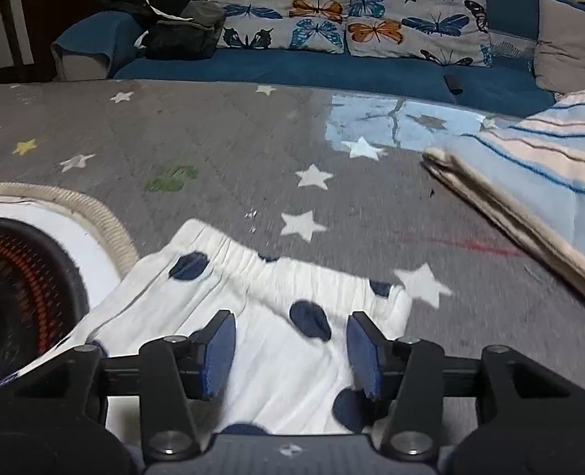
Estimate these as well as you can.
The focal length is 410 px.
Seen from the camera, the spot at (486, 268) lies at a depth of 0.203 metres.
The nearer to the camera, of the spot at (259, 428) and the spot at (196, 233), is the spot at (259, 428).
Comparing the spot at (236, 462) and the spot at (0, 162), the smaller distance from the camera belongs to the spot at (236, 462).
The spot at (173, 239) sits 0.202 metres from the camera.
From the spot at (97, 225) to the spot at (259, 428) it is 0.162 metres.
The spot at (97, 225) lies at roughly 0.224 metres from the camera.
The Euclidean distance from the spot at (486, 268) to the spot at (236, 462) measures 0.185 metres.
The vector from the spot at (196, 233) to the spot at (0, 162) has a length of 0.218 metres.
